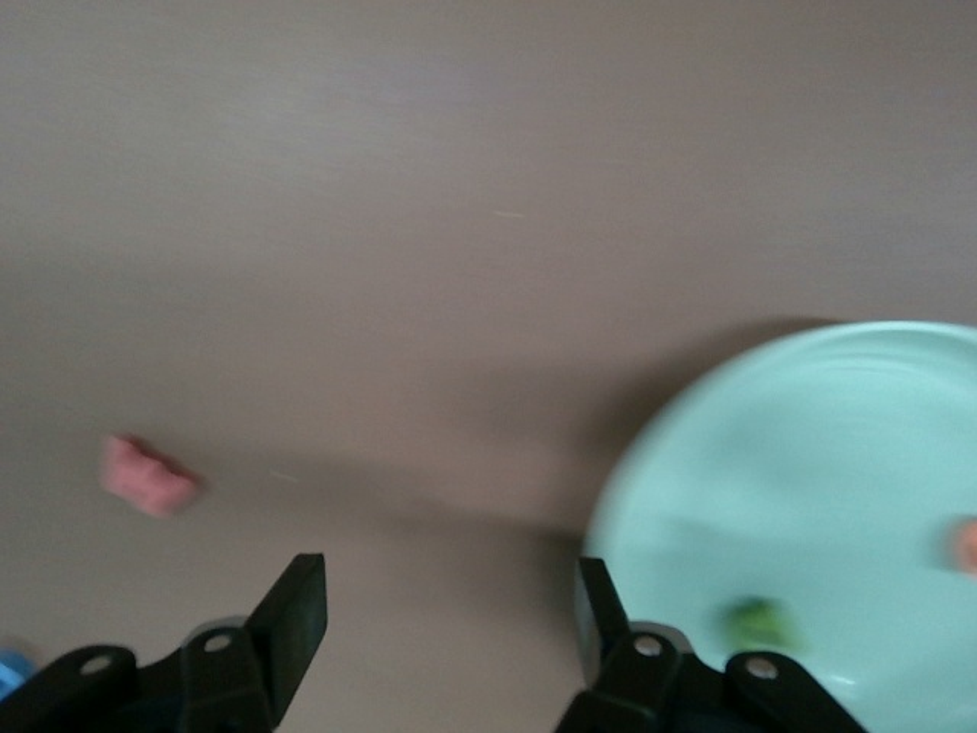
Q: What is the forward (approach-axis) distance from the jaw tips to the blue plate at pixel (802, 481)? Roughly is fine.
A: Roughly 6 cm.
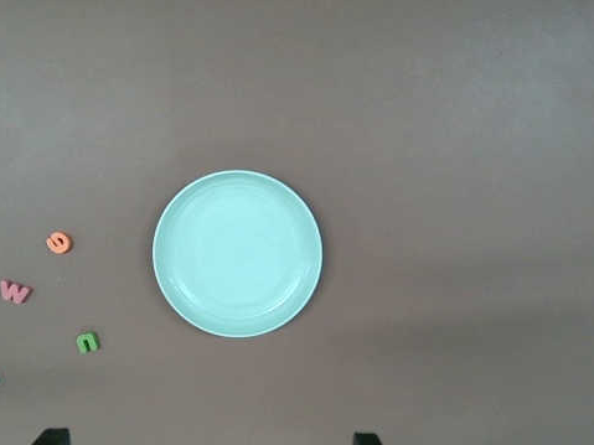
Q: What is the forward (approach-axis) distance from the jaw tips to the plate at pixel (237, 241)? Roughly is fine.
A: Roughly 42 cm.
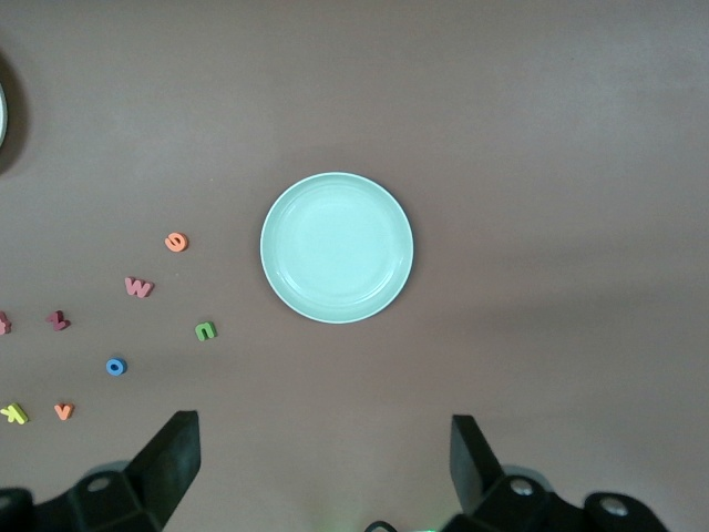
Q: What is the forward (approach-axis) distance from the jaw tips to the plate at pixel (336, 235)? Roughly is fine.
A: Roughly 42 cm.
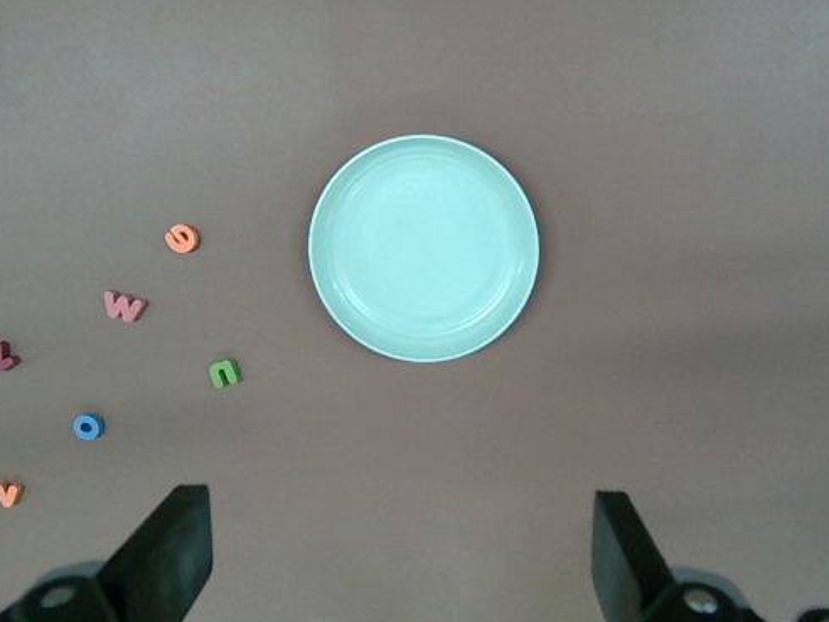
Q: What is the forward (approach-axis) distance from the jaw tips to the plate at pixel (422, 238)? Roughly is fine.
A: Roughly 42 cm.
